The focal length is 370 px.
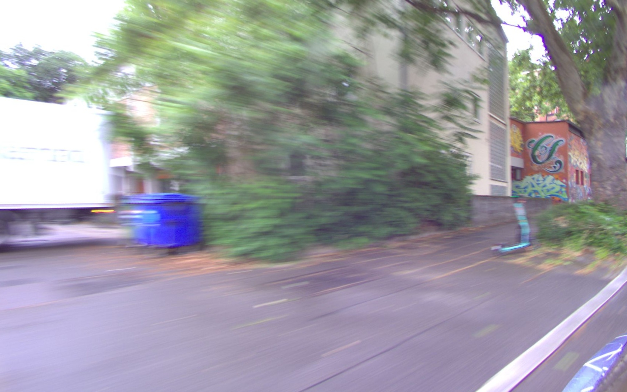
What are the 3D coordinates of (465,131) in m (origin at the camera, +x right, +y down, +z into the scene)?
(6.72, -2.55, 15.01)

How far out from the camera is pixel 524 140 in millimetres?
23570

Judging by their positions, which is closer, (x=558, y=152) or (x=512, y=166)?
(x=512, y=166)

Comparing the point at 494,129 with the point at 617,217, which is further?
the point at 494,129

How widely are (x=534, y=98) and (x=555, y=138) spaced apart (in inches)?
142

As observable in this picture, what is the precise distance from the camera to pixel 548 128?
22.9 metres

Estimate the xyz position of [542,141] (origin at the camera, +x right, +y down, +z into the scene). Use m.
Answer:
(15.22, -3.37, 23.16)

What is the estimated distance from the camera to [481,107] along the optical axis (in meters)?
17.1

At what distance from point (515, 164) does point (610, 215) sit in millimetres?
15668

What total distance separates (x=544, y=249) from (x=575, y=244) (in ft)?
1.86

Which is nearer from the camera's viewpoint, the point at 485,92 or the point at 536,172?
the point at 485,92

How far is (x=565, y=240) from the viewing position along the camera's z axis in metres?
8.23

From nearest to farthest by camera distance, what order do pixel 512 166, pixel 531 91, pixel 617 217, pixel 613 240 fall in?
pixel 613 240 < pixel 617 217 < pixel 512 166 < pixel 531 91

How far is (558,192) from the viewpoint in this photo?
2254cm

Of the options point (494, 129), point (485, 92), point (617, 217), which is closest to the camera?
point (617, 217)

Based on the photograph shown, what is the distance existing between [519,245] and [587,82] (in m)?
5.53

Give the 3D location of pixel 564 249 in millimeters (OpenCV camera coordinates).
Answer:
(5472, 1068, 7713)

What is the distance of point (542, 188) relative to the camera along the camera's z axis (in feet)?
76.0

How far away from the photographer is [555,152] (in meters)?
22.7

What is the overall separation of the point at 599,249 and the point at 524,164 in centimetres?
1821

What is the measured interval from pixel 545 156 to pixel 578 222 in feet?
57.2

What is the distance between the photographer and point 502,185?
1982 centimetres

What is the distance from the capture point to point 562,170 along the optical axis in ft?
73.6
